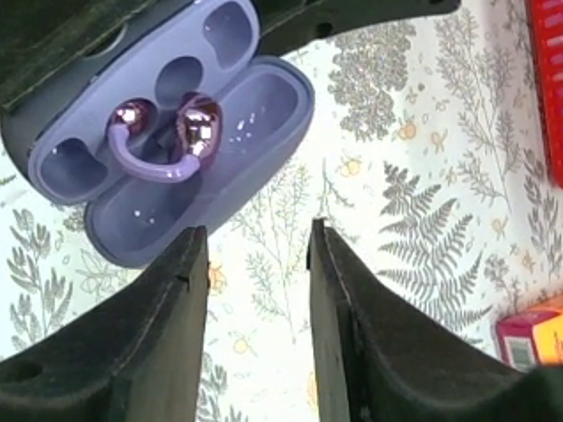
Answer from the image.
Between the spot at pixel (323, 75) and the spot at pixel (156, 273), which is nearer the lens? Reply in plain English.
=> The spot at pixel (156, 273) is closer.
The spot at pixel (540, 80) or the spot at pixel (246, 103): which one is nearer the camera? Reply in plain English.
=> The spot at pixel (246, 103), it seems.
The spot at pixel (278, 132) and the spot at pixel (401, 206): which of them is farther from the lens? Reply in plain English.
=> I think the spot at pixel (401, 206).
Let me check the distance from the spot at pixel (540, 80) to the spot at pixel (323, 75). Reply in plain English.
=> That's roughly 21.2 centimetres.
How far back from the lens is the spot at pixel (124, 369)? Reply in plain English.
=> The depth is 7.5 centimetres.
